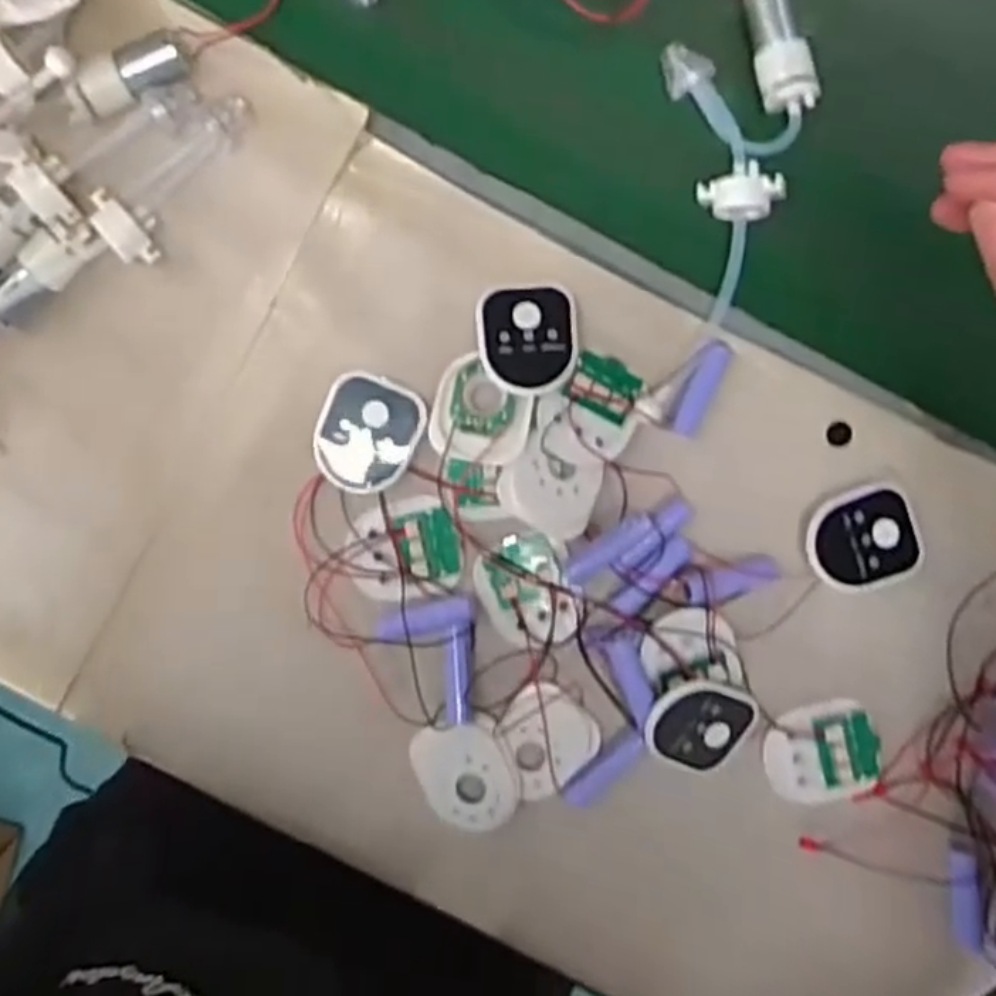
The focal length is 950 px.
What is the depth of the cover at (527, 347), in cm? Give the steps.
Edges: (529, 285), (529, 396)
Real size ≈ 5.5 cm
Apparent size = 396 - 285 = 111 px
Distance from the camera = focal length * real size / apparent size = 950 * 5.5 / 111 = 47.1 cm
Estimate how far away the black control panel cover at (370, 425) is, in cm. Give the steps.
Edges: (392, 380), (341, 490)
Real size ≈ 6.1 cm
Apparent size = sqrt((392 - 341)^2 + (490 - 380)^2) = 121 px
Distance from the camera = focal length * real size / apparent size = 950 * 6.1 / 121 = 47.9 cm
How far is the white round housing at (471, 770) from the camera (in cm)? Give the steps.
Edges: (414, 775), (517, 775)
Real size ≈ 5.2 cm
Apparent size = 517 - 414 = 103 px
Distance from the camera = focal length * real size / apparent size = 950 * 5.2 / 103 = 48.0 cm
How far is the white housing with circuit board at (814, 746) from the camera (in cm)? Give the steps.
Edges: (762, 752), (881, 752)
Real size ≈ 6.1 cm
Apparent size = 881 - 762 = 119 px
Distance from the camera = focal length * real size / apparent size = 950 * 6.1 / 119 = 48.7 cm
